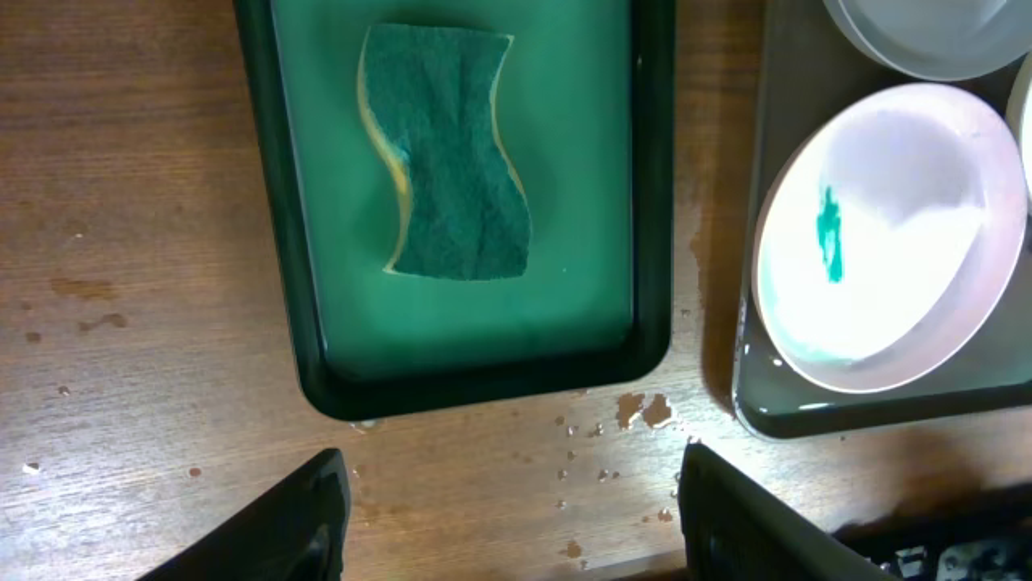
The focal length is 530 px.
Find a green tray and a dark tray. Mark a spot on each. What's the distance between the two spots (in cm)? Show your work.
Green tray: at (413, 344), depth: about 28.8 cm
Dark tray: at (352, 401), depth: about 27.1 cm
Difference across the image: about 4.0 cm
Depth difference = 28.8 - 27.1 = 1.7 cm
Straight-line distance = sqrt(difference across the image^2 + depth difference^2) = sqrt(4.0^2 + 1.7^2) = 4.3 cm
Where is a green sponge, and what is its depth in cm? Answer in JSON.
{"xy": [428, 66], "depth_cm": 23.3}
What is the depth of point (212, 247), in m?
0.261
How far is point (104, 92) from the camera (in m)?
0.236
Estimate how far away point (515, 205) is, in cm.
25.7
